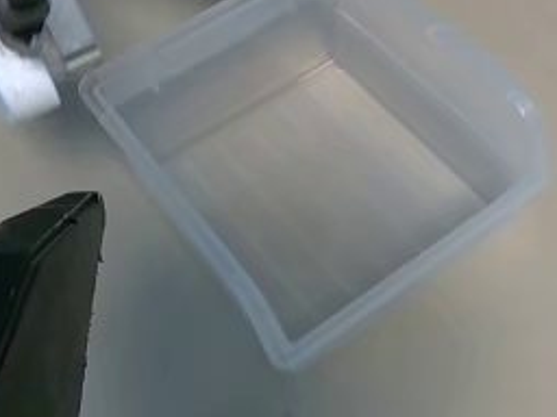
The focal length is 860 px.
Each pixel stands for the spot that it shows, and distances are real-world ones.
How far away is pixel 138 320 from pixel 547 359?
0.391 ft

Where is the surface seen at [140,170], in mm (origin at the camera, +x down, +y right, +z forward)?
(-12, -44, 275)

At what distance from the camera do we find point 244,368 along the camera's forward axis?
24.9 centimetres

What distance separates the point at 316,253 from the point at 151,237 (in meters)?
0.053

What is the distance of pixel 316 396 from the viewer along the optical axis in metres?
0.242

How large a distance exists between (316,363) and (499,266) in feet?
0.208

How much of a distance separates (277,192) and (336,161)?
23 millimetres

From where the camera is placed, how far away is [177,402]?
244mm

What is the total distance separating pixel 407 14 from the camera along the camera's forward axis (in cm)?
29.1

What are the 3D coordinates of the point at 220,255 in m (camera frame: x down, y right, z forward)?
(0.014, -0.017, 0.259)

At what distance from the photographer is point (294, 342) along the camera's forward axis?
25.0 cm

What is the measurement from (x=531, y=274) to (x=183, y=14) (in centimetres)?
16.6

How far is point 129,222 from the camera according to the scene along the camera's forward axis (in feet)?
0.919

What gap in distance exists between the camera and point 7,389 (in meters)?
0.086

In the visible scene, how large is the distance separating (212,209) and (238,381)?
0.060 meters

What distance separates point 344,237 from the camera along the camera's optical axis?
0.889ft

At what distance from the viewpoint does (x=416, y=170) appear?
0.285 metres

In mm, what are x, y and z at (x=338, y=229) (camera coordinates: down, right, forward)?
(6, 19, 273)
